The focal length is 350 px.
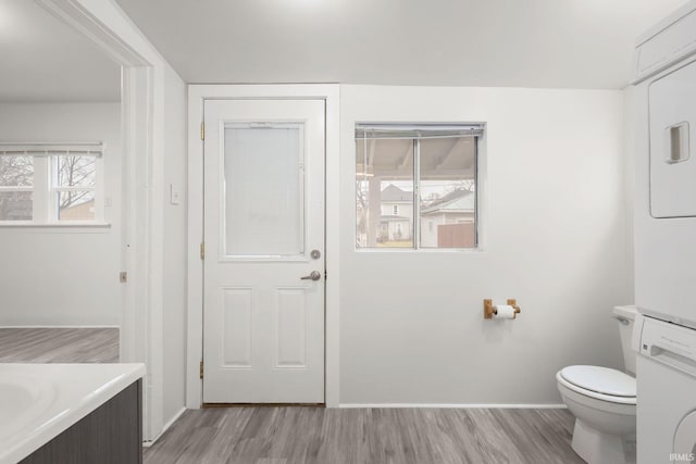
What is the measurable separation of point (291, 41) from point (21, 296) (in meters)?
3.96

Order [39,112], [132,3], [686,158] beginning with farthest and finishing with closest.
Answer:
1. [39,112]
2. [132,3]
3. [686,158]

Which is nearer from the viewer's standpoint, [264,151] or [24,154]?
[264,151]

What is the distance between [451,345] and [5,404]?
218 centimetres

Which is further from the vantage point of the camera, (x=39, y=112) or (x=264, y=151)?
(x=39, y=112)

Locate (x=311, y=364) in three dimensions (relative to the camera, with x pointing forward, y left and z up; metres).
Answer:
(2.35, 0.24, -0.88)

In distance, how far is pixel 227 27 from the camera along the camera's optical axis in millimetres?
1739

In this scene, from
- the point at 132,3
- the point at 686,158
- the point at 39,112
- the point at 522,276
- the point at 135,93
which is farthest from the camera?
the point at 39,112

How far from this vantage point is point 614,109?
2379 millimetres

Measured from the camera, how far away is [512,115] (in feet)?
7.79

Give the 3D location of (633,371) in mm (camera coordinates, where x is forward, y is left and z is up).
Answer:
(2020, -1632, -796)

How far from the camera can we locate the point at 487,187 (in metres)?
2.37

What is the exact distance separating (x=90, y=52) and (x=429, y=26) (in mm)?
2219

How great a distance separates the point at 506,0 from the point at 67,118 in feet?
13.4

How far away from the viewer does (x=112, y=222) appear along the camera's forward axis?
368 centimetres

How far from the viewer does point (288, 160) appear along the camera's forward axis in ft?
7.93

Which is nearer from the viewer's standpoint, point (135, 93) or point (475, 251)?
point (135, 93)

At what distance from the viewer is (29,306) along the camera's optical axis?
3676mm

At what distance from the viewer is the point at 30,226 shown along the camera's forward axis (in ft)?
12.0

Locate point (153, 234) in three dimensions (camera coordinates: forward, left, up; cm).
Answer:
(195, 107, -1)

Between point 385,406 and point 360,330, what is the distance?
0.53m

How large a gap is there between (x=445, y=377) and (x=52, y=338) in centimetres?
361

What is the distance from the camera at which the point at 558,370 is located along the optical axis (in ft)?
7.73
